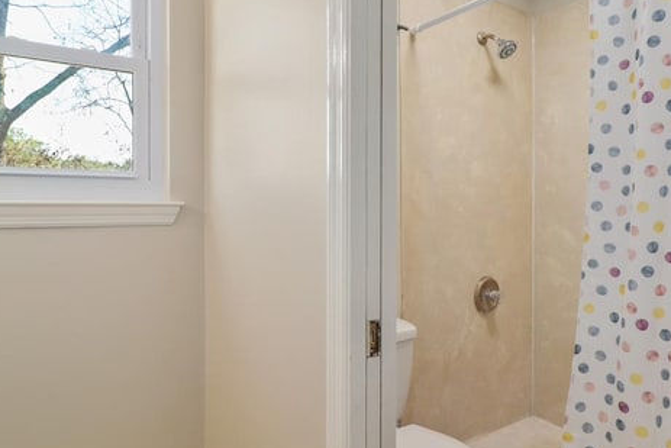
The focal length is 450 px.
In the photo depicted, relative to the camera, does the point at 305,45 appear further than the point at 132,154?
No

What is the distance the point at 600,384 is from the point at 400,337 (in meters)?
0.63

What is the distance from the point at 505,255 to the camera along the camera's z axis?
2.29 metres

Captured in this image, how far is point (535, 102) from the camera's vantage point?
7.66ft

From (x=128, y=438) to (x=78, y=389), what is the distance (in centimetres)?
23

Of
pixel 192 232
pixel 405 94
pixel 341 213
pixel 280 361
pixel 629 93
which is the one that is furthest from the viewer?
pixel 405 94

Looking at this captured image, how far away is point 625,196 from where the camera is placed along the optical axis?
1296mm

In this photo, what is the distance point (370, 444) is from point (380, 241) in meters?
0.39

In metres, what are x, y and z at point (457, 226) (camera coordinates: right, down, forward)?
(0.57, 0.01, 2.11)

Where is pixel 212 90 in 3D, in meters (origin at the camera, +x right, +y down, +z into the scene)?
(-0.40, -0.44, 1.47)

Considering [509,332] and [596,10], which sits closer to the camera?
[596,10]

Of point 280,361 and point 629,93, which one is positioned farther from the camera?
point 629,93

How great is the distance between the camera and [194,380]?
1.56 meters

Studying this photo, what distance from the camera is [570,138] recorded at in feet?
7.23

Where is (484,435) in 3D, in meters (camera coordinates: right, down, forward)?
(0.74, 1.04, 2.26)

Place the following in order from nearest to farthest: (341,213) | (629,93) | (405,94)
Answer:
1. (341,213)
2. (629,93)
3. (405,94)

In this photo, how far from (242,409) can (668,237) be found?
1.21 m

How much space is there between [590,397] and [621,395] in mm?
106

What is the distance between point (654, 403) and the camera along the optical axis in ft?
3.92

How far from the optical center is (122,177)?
146 centimetres

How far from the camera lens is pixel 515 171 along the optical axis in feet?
7.57

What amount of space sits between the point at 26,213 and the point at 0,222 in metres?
0.06

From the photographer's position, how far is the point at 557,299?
2299mm
